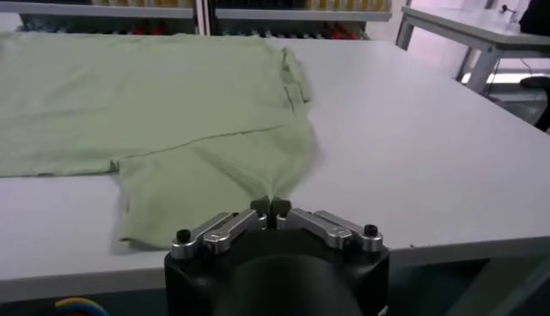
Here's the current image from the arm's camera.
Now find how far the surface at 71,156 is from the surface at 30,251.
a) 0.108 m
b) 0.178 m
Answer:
a)
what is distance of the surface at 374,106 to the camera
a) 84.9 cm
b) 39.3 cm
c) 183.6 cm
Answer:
b)
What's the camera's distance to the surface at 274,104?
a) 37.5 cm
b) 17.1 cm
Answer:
a)
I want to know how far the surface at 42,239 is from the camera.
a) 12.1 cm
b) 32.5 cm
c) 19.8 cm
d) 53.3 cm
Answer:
c)
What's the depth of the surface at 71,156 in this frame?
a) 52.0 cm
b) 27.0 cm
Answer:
b)
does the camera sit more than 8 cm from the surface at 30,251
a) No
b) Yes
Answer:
b)
